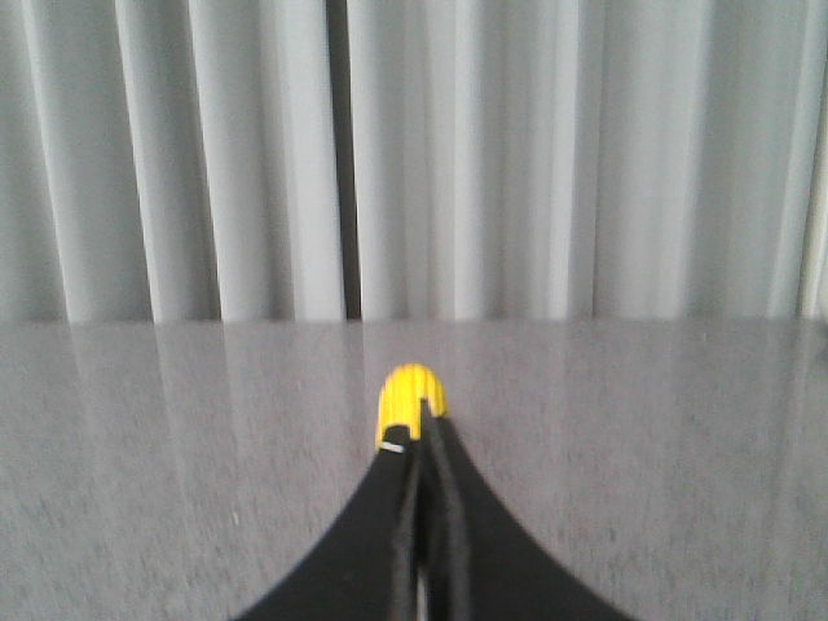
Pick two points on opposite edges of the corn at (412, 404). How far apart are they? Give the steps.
Real span ≈ 4.7 cm
Endpoints: (378, 404), (445, 404)
Span in the image = 445 - 378 = 67 px
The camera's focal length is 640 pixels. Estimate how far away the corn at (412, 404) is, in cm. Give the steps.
Depth = focal length · real span / span in the image = 640 · 4.7 / 67 = 44.9 cm
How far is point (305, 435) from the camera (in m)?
0.49
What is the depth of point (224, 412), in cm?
53.2
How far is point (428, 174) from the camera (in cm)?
74.2
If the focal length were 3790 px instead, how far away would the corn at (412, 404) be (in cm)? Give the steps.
Depth = focal length · real span / span in the image = 3790 · 4.7 / 67 = 265.9 cm
